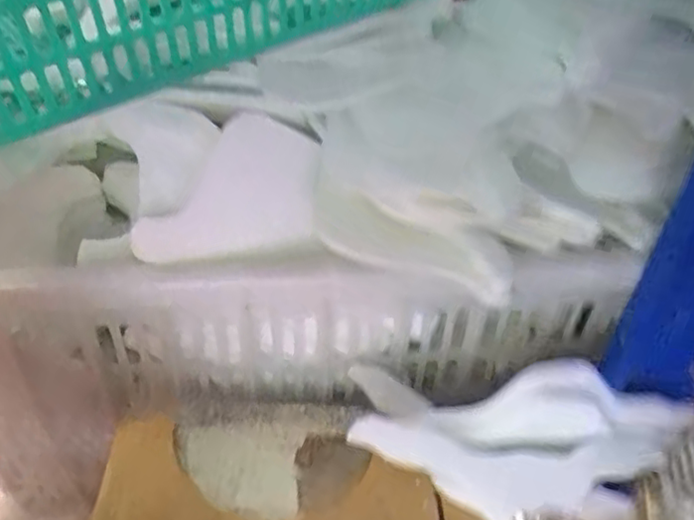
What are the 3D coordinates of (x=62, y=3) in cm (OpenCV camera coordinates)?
(-15.7, -14.2, 37.3)

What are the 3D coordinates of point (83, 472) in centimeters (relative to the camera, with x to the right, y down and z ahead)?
(-26.2, 21.2, 67.3)

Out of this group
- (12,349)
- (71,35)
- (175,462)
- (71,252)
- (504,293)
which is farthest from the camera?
(71,252)

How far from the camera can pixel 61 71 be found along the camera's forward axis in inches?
15.69

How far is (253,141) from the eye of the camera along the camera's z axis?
558mm

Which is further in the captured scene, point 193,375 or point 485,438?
point 193,375

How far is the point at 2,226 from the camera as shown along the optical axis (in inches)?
20.15

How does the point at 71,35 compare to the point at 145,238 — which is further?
the point at 145,238

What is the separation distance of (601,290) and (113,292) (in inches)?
14.37

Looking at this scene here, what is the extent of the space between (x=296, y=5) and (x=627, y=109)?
10.50 inches

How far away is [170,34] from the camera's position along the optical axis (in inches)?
16.64

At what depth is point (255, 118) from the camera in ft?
1.805

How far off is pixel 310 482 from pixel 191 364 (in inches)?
5.78

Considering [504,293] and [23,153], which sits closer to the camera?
[504,293]

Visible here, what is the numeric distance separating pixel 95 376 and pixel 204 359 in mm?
99

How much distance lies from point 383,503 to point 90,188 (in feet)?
1.157

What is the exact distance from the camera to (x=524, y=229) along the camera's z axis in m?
0.518

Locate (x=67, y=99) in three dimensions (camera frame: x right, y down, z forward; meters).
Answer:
(-0.171, -0.098, 0.413)

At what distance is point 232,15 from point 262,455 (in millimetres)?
320

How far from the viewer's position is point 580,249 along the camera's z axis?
503mm

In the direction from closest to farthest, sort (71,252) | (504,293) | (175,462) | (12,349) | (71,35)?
(71,35)
(504,293)
(175,462)
(12,349)
(71,252)

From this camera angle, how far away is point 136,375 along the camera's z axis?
57.0 cm

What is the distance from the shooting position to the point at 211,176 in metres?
0.585
